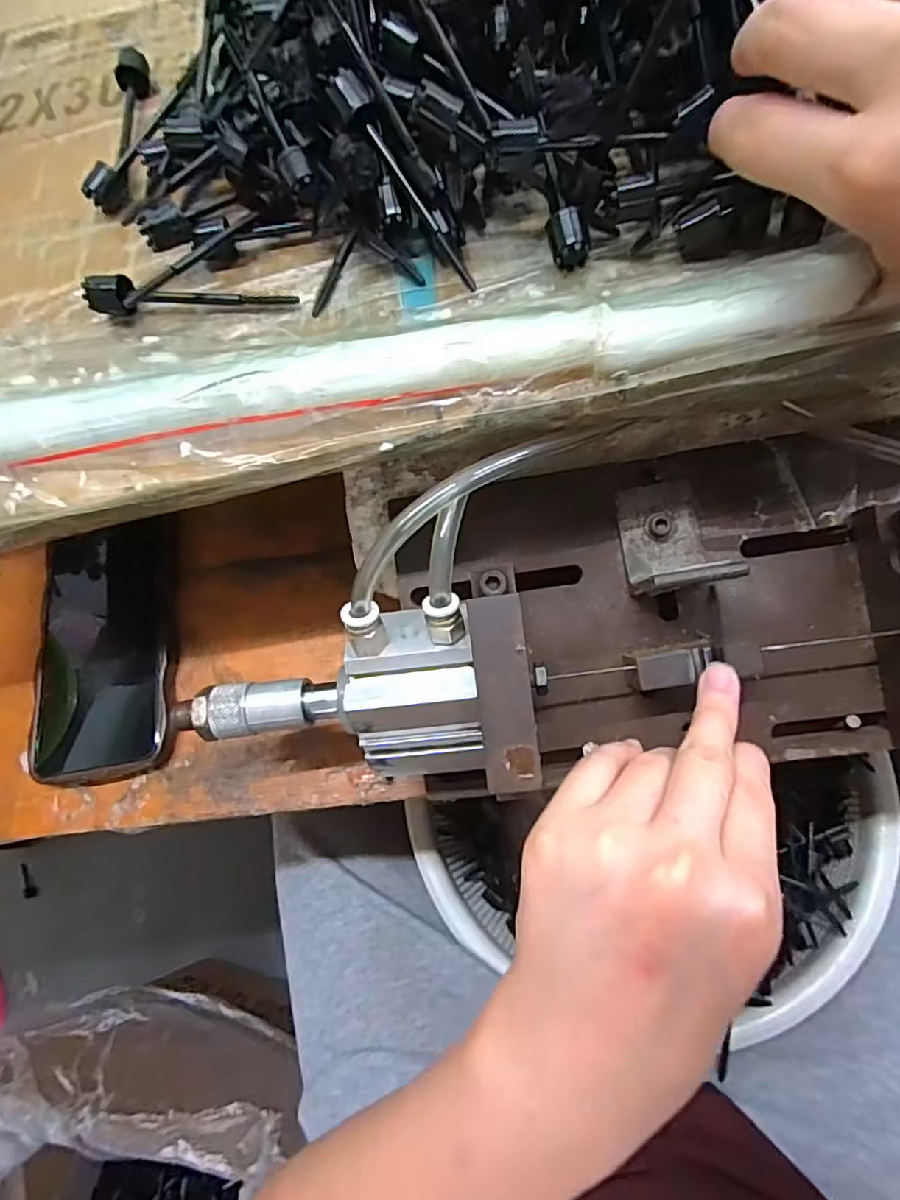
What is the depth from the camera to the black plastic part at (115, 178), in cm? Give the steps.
Edges: (144, 54), (100, 211)
Physical span parallel to the image plane: about 7.9 cm
Apparent span = sqrt((144 - 100)^2 + (211 - 54)^2) = 163 px
Focal length: about 580 px
Depth = focal length * physical span / apparent span = 580 * 7.9 / 163 = 28.1 cm
